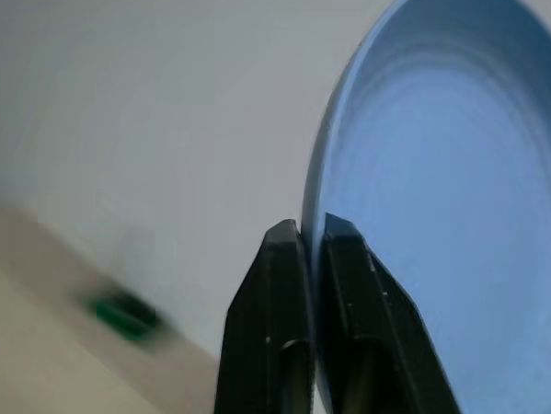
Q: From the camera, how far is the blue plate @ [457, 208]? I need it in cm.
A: 15
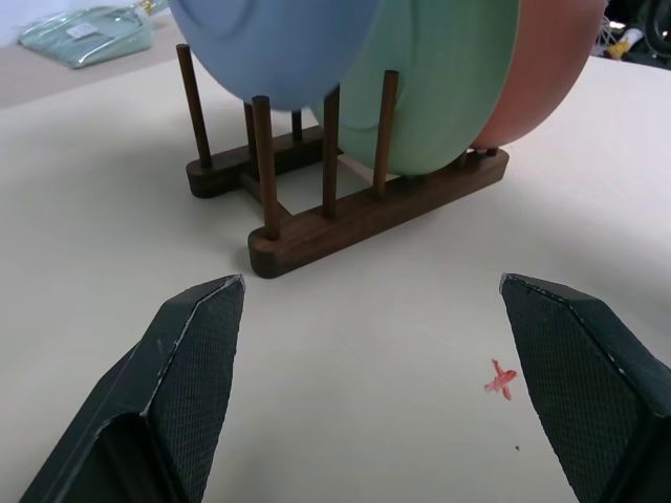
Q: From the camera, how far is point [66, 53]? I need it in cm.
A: 50
